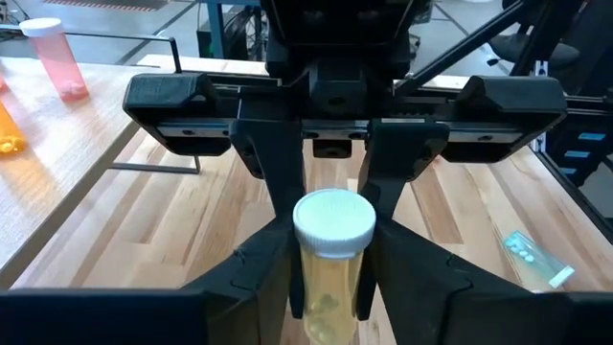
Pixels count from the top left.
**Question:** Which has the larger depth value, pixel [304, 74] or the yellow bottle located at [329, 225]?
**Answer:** pixel [304, 74]

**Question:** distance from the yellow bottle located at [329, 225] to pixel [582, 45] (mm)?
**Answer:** 2793 mm

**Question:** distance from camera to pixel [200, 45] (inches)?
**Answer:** 73.8 in

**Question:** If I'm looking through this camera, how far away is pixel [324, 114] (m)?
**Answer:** 0.138 m

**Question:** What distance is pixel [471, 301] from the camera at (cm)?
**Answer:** 5.4 cm

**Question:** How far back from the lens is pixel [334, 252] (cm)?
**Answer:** 9.4 cm

